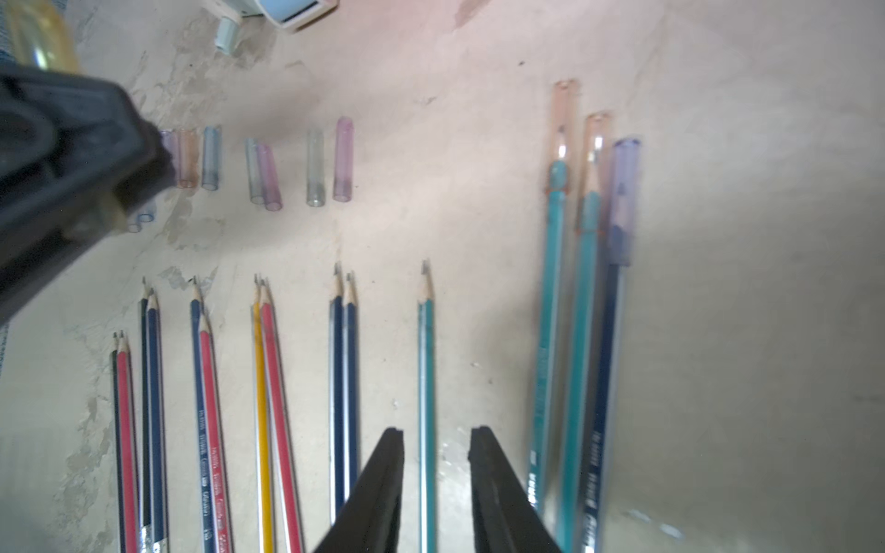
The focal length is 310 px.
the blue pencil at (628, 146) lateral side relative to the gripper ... right
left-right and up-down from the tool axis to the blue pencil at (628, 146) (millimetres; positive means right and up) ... [77, 75]
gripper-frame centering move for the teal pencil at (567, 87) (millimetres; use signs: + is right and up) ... [59, 96]
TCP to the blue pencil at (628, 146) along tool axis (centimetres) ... 7
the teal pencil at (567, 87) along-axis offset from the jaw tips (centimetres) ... 10
